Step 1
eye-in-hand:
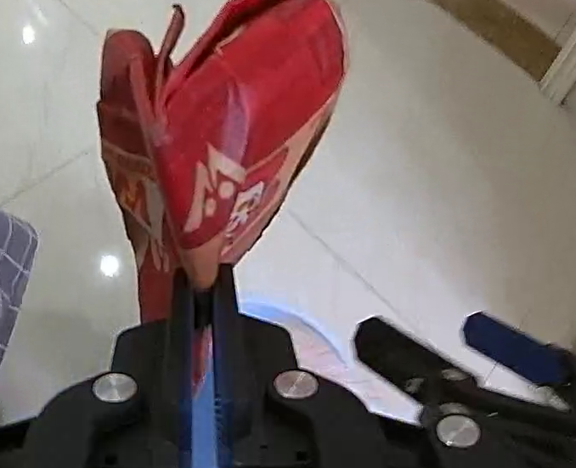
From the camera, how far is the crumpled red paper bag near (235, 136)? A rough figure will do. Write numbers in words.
eleven centimetres
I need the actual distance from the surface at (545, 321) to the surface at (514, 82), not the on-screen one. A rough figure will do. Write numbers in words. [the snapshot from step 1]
sixty-nine centimetres
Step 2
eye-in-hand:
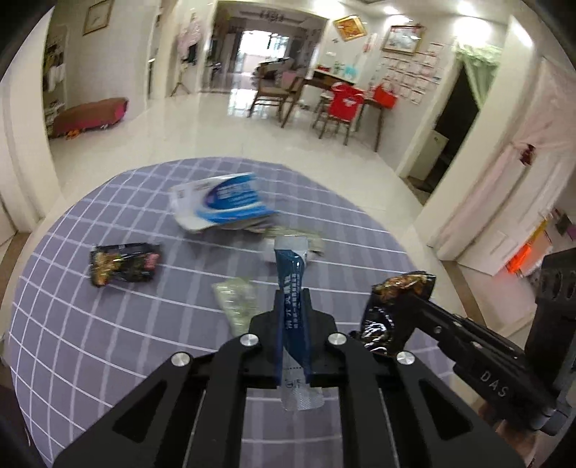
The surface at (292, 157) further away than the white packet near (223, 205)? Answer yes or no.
yes
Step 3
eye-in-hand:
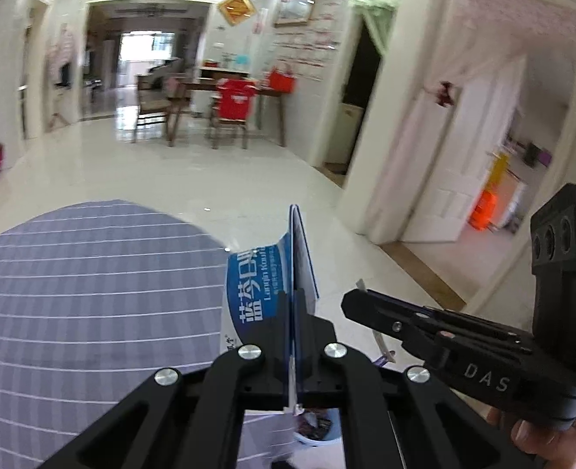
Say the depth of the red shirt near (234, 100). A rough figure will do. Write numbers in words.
two hundred sixty-nine centimetres
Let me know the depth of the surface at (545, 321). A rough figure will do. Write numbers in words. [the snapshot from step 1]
ninety-seven centimetres
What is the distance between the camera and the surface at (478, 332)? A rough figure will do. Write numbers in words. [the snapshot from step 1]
twenty-six centimetres
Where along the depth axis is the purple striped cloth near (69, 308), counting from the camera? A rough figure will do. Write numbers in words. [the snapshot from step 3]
twenty-four centimetres
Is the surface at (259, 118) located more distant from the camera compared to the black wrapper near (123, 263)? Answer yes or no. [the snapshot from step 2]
yes
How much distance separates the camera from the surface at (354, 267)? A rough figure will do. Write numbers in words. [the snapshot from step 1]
ninety-four centimetres
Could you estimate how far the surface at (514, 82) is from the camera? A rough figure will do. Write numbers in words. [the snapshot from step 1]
one hundred thirty-two centimetres
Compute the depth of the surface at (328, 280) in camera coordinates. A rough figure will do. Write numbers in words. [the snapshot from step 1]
ninety-one centimetres
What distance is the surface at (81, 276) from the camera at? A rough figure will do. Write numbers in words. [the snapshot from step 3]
twenty-nine centimetres
